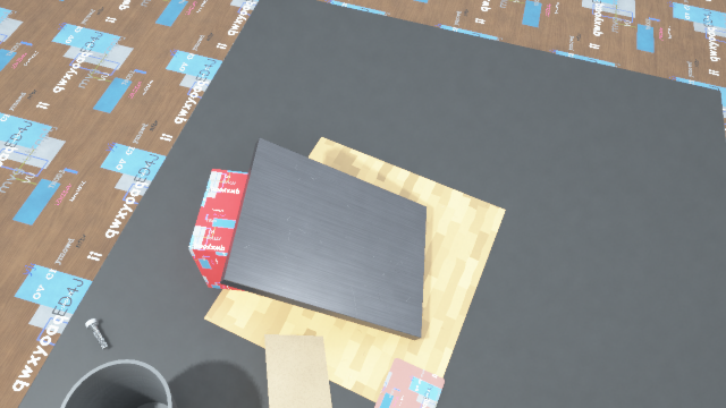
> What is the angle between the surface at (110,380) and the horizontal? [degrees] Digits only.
82
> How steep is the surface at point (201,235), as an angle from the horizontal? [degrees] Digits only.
0
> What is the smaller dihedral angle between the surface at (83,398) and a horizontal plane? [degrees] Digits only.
82
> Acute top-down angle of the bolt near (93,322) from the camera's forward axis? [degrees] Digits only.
43
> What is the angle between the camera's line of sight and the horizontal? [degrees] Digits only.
59
